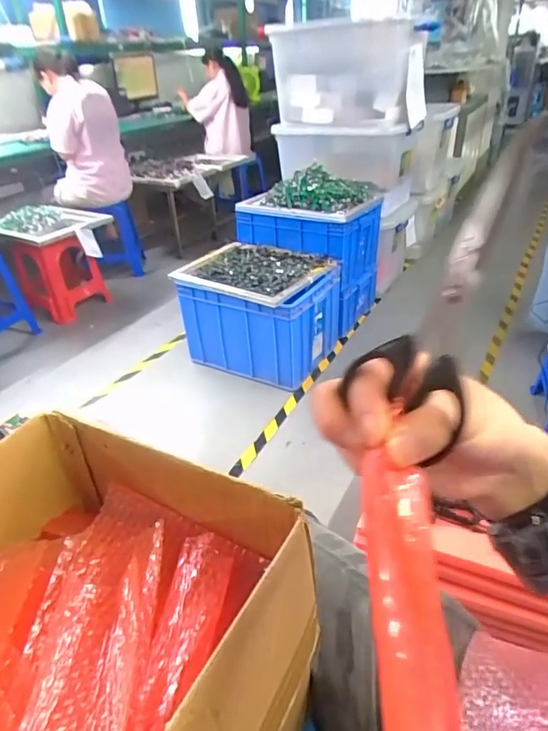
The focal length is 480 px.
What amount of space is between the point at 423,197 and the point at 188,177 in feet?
4.183

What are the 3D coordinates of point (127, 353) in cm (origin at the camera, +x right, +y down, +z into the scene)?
(-64.5, -5.3, 209.7)

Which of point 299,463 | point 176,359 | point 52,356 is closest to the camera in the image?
point 299,463

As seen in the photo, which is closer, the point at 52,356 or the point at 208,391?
the point at 208,391

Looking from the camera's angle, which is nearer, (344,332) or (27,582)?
(27,582)

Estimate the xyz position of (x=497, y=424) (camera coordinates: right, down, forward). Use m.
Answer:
(0.120, 0.032, 0.255)

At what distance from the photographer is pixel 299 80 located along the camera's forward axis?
2.064 metres

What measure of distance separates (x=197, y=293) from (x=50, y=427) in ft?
4.317

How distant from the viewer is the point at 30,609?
0.390 metres

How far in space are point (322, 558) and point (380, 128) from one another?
1856 mm

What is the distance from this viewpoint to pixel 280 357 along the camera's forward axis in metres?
1.742

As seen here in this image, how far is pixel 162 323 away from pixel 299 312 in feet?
2.801

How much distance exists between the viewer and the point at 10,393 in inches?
71.32

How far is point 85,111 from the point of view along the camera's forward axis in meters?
2.241

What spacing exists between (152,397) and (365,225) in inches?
42.71

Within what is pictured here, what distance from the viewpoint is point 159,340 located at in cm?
219.1

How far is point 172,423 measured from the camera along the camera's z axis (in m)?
1.810

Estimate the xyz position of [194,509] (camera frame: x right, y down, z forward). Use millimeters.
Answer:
(-73, 131, 434)

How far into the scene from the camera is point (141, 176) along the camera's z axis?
8.644 feet

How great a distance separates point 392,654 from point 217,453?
161.2cm

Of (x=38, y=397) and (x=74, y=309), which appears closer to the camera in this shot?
(x=38, y=397)

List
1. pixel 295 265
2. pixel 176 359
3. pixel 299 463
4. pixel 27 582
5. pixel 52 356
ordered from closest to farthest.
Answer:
pixel 27 582, pixel 299 463, pixel 295 265, pixel 176 359, pixel 52 356

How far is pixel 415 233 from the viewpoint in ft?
8.186
